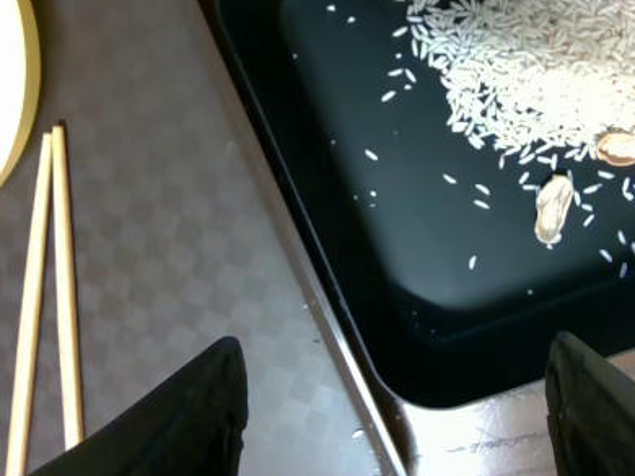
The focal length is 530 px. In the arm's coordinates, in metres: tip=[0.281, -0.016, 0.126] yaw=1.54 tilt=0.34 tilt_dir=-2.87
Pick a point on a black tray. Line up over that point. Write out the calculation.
Black tray: pixel (458, 323)
Spot straight below the gripper: (420, 238)
Gap right in the picture ≈ 0.017 m
Gap up in the picture ≈ -0.037 m
Picture right, in the arm's axes = (cos(yaw), sin(yaw)) = (cos(1.54), sin(1.54)) = (0.031, 1.000)
Picture up, in the arm's axes = (-sin(yaw), cos(yaw)) = (-1.000, 0.031)
Move = gap right × picture right + gap up × picture up = 0.017 × (0.031, 1.000) + (-0.037) × (-1.000, 0.031) = (0.038, 0.016) m
New position = tip + move = (0.281, -0.016) + (0.038, 0.016) = (0.319, 0.000) m
Distance to move = √(0.038² + 0.016²) = 0.041 m
Lined up before the move (within 0.02 m)? 0.041 ≥ 0.02, so no
